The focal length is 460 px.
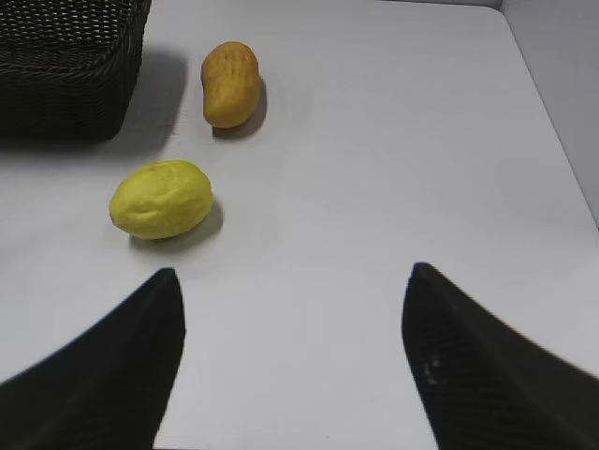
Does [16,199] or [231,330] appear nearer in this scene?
[231,330]

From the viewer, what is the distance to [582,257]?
365 mm

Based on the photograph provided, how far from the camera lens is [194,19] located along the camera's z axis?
0.59 m

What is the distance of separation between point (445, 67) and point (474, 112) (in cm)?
8.1

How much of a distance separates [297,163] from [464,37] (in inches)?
11.71

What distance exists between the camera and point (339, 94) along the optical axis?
49.5cm

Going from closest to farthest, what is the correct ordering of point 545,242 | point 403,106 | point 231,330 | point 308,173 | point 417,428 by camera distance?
point 417,428 < point 231,330 < point 545,242 < point 308,173 < point 403,106

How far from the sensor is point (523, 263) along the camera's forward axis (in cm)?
36.0

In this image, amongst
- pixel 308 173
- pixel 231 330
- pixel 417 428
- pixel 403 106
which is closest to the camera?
pixel 417 428

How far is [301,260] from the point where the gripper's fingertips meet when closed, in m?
0.24

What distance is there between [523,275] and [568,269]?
3.6 cm

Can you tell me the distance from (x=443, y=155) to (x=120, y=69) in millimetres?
299

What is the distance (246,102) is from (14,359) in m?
0.28

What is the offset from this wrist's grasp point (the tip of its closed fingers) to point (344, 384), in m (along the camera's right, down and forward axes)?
(0.030, 0.092, 0.186)

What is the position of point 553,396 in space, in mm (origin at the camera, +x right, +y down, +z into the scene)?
(37, 27, 67)

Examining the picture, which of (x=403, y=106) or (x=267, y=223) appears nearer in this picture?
(x=267, y=223)

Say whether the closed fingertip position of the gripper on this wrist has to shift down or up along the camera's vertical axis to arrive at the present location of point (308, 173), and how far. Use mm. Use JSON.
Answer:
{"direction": "up", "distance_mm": 57}

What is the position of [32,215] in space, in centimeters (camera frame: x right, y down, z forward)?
(-22.9, 0.6, 39.4)

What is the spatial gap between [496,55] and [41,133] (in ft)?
1.63

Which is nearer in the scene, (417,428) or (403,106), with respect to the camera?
(417,428)

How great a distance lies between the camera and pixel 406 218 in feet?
1.27

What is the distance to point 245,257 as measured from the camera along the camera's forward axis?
368mm

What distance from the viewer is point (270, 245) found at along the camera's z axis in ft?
1.23

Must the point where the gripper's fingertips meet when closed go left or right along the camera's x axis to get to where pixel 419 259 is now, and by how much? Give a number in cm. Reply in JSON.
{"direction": "right", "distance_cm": 9.5}

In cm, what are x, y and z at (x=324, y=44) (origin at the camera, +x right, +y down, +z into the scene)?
(2.7, -19.7, 55.6)

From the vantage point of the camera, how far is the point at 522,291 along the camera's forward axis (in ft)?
1.14

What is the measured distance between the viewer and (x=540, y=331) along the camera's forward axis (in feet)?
1.07
